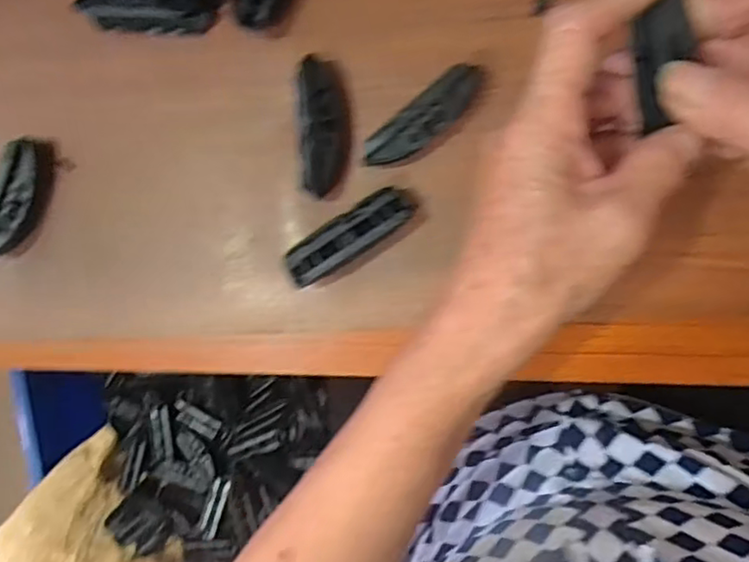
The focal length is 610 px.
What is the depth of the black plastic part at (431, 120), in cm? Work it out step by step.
Edges: (369, 165), (484, 68)
Physical span ≈ 7.6 cm
Apparent span = √((484 − 369)² + (165 − 68)²) = 150 px
Distance from the camera = focal length × physical span / apparent span = 610 × 7.6 / 150 = 30.9 cm
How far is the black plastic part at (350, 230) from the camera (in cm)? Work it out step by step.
Edges: (289, 274), (413, 194)
Physical span ≈ 7.7 cm
Apparent span = √((413 − 289)² + (274 − 194)²) = 148 px
Distance from the camera = focal length × physical span / apparent span = 610 × 7.7 / 148 = 31.7 cm
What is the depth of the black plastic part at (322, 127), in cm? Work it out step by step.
Edges: (314, 54), (322, 198)
Physical span ≈ 7.5 cm
Apparent span = √((322 − 314)² + (198 − 54)²) = 144 px
Distance from the camera = focal length × physical span / apparent span = 610 × 7.5 / 144 = 31.8 cm
